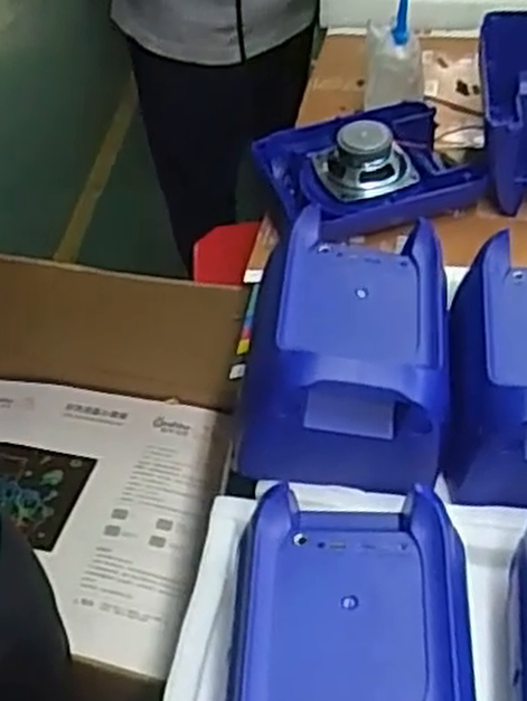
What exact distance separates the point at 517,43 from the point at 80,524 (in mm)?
764

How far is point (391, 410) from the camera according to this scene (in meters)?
0.666

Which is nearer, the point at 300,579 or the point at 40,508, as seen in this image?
the point at 300,579

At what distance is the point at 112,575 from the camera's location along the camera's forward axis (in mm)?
1032

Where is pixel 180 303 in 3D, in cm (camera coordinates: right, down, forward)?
(-9.6, -5.3, 103.8)

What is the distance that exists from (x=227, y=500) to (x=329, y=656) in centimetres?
20.3

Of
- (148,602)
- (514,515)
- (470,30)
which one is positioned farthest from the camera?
(470,30)

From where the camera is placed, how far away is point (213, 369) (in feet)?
3.698

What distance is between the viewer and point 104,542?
1.063m

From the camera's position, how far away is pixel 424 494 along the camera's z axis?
0.594 m

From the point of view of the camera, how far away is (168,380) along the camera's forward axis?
1.177m

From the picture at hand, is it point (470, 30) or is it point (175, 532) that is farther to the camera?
point (470, 30)

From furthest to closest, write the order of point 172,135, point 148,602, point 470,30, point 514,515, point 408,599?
point 172,135 → point 470,30 → point 148,602 → point 514,515 → point 408,599

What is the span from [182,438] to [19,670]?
1.471ft

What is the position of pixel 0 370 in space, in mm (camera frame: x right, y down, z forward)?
(-374, 30, 1269)

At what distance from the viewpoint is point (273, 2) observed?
54.32 inches

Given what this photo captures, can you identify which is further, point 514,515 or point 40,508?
point 40,508

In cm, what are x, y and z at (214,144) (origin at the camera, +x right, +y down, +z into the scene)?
(-8.1, -33.5, 149.4)

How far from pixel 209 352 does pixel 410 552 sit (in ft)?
1.812

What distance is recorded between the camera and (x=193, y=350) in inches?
43.39

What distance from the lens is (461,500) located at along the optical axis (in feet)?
2.324

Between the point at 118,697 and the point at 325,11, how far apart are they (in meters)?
0.970

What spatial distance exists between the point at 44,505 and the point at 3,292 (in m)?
0.272
